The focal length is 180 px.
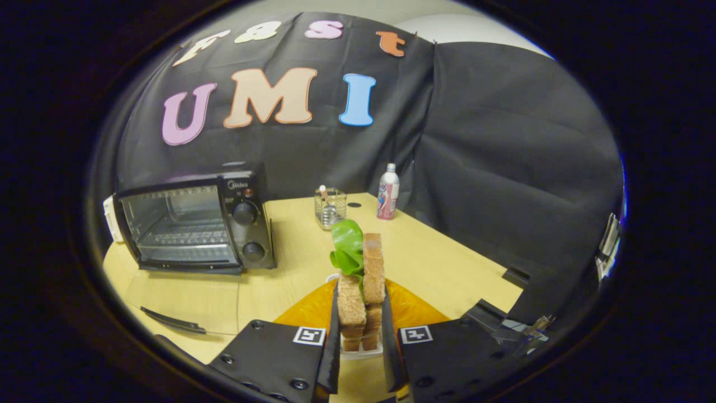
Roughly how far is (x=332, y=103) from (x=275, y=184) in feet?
1.566

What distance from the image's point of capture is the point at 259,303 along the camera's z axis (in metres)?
0.215

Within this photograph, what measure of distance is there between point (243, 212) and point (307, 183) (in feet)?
1.874

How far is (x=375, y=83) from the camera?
0.693m

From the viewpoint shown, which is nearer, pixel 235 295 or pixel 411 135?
pixel 235 295

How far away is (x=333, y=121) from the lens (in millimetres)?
706

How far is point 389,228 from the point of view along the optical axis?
534mm

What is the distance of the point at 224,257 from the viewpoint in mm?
253

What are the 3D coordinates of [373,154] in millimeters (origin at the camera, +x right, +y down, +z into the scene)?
(59, -301, 852)

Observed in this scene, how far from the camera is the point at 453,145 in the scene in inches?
31.36

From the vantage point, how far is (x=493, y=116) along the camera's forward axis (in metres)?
0.565

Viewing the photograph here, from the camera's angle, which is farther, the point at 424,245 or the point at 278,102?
the point at 278,102

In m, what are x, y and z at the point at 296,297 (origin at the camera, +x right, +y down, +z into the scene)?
(-0.104, 0.160, 0.245)

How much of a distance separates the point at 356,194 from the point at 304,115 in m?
0.485

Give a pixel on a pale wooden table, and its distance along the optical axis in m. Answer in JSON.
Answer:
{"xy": [448, 263], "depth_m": 0.361}

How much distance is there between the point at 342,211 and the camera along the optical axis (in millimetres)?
532

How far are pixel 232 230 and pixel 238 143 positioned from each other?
0.551 m

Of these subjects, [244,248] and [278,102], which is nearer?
[244,248]
